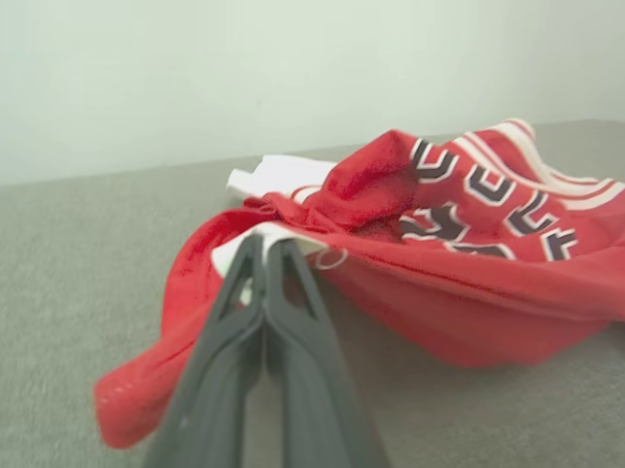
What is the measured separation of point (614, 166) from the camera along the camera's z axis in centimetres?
47.1

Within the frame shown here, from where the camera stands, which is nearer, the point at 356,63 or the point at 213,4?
the point at 213,4

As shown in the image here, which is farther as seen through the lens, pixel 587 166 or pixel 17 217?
pixel 587 166

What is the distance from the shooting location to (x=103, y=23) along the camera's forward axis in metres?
0.469

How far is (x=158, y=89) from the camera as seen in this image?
0.526 metres

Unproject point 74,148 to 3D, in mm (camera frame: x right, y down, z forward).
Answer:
(-276, -101, 516)

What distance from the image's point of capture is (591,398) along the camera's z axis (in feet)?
0.745

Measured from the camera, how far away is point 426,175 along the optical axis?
28.5 centimetres

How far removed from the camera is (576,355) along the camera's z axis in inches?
9.72

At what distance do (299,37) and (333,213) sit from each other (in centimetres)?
36.4

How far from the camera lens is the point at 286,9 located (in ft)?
1.789

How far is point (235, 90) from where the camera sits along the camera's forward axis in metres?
0.566

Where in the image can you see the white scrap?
[277,233]

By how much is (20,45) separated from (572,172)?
55.4 centimetres

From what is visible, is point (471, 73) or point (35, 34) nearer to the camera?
point (35, 34)

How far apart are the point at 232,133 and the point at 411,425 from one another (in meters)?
0.466

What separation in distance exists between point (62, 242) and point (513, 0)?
665 millimetres

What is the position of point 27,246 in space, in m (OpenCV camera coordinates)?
(-0.178, 0.007, 0.275)
